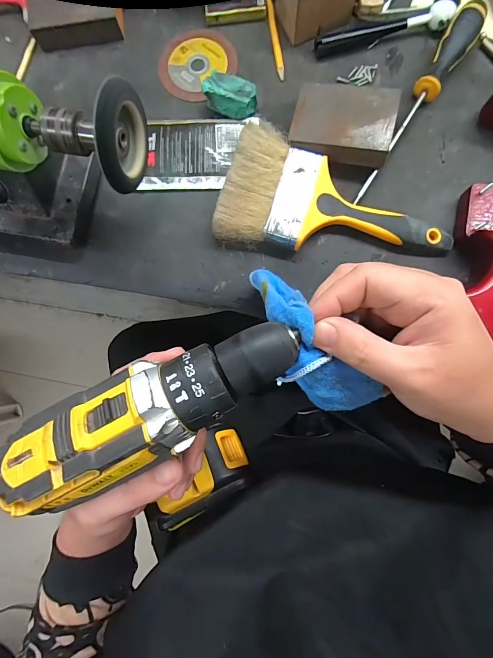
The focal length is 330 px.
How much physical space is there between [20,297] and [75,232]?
3.294 ft

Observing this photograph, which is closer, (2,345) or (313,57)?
(313,57)

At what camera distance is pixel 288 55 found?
1.233 ft

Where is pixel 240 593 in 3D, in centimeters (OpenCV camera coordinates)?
(-0.4, 19.9, 24.7)

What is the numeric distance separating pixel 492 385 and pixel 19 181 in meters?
0.418

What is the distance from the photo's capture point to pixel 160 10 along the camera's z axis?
0.388 metres

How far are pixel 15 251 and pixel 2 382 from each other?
99.9 centimetres

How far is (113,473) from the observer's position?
0.633 feet

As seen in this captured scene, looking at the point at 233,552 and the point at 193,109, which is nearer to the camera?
the point at 233,552

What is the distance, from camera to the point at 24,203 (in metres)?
0.327

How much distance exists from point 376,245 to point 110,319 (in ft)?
3.261

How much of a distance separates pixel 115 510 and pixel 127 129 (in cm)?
29.4

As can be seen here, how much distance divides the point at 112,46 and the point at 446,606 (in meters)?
0.610

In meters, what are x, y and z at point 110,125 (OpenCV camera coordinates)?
(-0.099, -0.148, 0.240)

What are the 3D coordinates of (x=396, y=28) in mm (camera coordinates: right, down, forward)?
(167, -335, 367)

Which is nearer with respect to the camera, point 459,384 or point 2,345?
point 459,384

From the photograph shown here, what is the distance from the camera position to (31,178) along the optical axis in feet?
1.030

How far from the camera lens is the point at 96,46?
387 millimetres

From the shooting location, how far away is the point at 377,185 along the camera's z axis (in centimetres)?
35.4

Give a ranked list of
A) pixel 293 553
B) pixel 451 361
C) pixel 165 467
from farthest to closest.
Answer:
pixel 293 553 > pixel 165 467 > pixel 451 361

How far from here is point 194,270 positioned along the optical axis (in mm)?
350

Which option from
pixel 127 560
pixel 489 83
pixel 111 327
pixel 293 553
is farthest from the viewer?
pixel 111 327

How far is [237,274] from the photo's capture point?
0.347 m
